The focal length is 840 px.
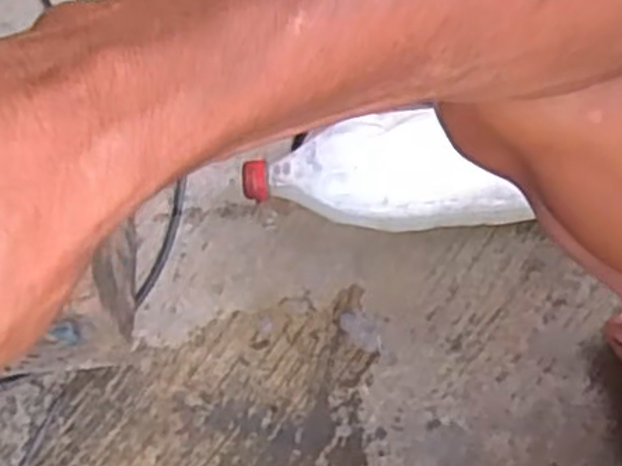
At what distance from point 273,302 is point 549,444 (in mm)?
229

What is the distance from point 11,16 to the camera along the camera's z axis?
777 mm

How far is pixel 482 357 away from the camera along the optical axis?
2.042 feet

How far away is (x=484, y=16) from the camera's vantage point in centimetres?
21.8

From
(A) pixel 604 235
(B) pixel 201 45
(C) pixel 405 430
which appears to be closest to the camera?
(B) pixel 201 45

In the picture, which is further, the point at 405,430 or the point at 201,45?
the point at 405,430

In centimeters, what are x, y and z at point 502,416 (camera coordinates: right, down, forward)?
(14.0, 13.4, 60.0)

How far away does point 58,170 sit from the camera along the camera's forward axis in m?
0.17

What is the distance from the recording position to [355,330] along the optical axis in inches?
24.97

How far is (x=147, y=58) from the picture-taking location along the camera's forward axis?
0.601 feet

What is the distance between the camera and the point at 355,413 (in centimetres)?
60.7

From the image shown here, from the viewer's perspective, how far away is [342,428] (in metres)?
0.60

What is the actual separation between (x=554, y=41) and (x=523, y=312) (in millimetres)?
430

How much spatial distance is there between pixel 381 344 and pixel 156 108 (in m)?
0.47

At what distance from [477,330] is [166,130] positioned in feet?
1.59

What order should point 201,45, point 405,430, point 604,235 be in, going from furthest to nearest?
point 405,430 > point 604,235 > point 201,45

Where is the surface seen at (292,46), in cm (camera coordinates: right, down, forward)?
(-0.4, -4.2, 19.2)

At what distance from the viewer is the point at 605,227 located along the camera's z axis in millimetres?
327

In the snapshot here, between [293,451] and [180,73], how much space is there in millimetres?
456

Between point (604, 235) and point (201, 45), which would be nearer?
point (201, 45)

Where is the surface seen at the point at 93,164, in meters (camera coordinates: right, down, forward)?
(-0.044, -0.014, 0.177)

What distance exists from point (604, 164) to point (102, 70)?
7.91 inches
